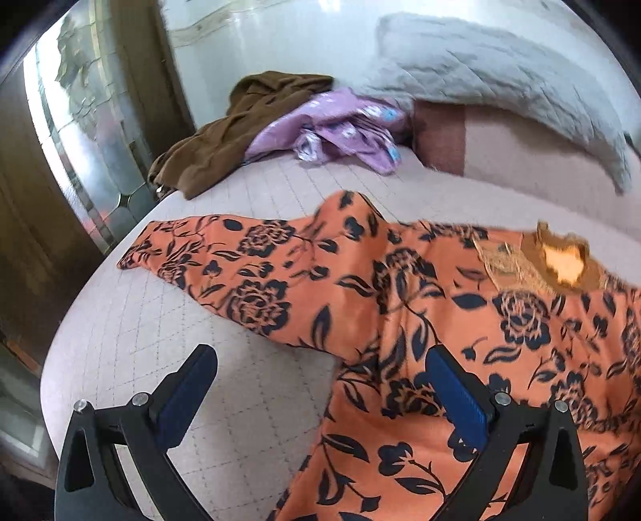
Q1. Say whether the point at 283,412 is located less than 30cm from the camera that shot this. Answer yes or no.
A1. Yes

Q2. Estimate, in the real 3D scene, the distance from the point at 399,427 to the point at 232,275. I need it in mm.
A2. Around 213mm

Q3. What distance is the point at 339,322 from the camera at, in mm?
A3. Around 171mm

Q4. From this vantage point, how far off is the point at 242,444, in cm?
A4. Around 14.0cm

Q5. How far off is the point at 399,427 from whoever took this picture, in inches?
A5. Around 5.0in

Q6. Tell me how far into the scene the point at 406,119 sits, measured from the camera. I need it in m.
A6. Around 0.421m

